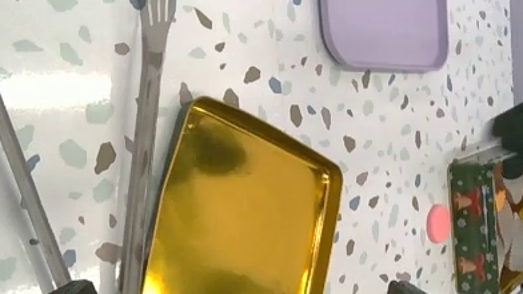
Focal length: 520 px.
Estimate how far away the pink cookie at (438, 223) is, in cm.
63.2
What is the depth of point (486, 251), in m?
0.62
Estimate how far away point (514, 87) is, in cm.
79.4
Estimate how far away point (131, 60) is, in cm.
32.5
